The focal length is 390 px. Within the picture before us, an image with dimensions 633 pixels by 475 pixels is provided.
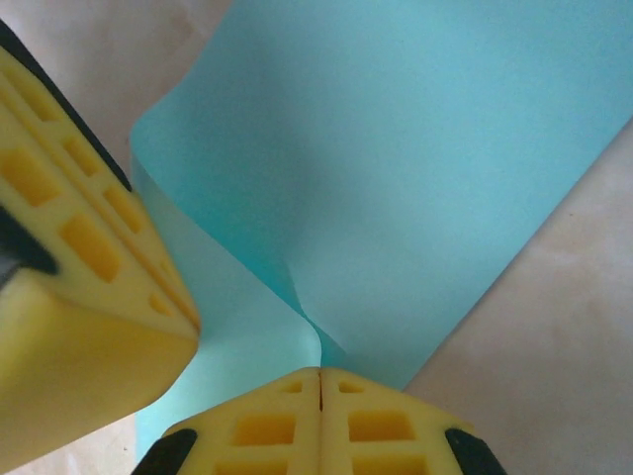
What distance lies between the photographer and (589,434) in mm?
77

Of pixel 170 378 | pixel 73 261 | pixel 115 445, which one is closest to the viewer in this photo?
pixel 73 261

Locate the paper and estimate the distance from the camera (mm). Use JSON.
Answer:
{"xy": [396, 178], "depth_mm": 91}

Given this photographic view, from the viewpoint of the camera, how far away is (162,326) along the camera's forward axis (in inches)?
2.32

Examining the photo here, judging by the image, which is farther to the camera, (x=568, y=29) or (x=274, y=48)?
(x=274, y=48)

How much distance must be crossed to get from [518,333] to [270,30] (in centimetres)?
9.6

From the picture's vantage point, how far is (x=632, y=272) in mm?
76

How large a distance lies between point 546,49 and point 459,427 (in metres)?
0.078

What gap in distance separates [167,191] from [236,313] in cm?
4.0

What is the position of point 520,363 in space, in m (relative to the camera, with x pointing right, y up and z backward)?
(0.043, -0.026, -0.081)

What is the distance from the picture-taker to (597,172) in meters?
0.078

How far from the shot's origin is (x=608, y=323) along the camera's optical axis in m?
0.077

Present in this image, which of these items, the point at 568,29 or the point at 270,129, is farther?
the point at 270,129

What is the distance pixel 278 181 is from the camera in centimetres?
10.0

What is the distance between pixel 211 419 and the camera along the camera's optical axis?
0.067 meters

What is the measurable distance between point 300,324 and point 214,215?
0.123 feet

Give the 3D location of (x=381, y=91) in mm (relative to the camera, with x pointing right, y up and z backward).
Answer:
(15, 36, -93)

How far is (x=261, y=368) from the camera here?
0.099 meters
